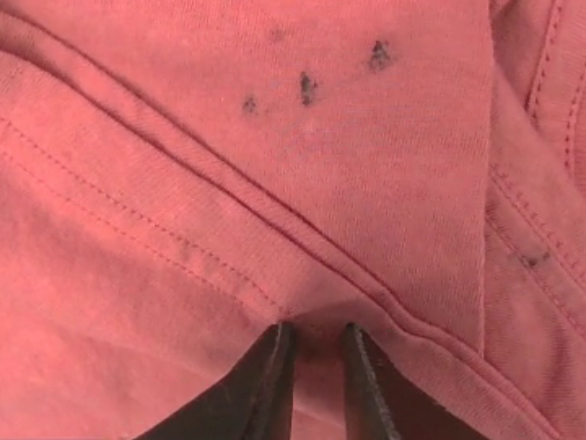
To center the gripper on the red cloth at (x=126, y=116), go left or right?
For the red cloth, it's left.
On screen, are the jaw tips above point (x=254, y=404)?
Yes.
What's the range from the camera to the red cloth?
It's about 13.7 cm away.
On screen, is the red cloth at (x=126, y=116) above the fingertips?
Yes.
